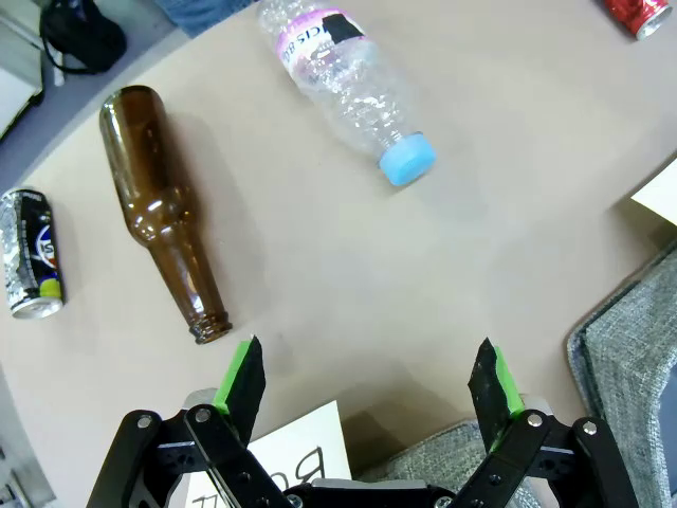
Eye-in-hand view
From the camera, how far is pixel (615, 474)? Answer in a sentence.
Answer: Pixel (615, 474) lies at roughly 6.6 cm from the camera.
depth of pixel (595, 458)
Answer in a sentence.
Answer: Pixel (595, 458) has a depth from the camera of 7.3 cm.
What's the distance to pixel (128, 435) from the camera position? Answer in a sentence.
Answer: Seen from the camera, pixel (128, 435) lies at a depth of 8.6 cm.
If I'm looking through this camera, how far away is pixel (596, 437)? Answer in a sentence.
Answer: The camera sees pixel (596, 437) at a depth of 8.0 cm.
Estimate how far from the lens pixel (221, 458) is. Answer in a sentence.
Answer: The z-distance from the camera to pixel (221, 458) is 8.0 cm.
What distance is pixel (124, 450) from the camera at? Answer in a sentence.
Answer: Looking through the camera, pixel (124, 450) is about 8.0 cm away.
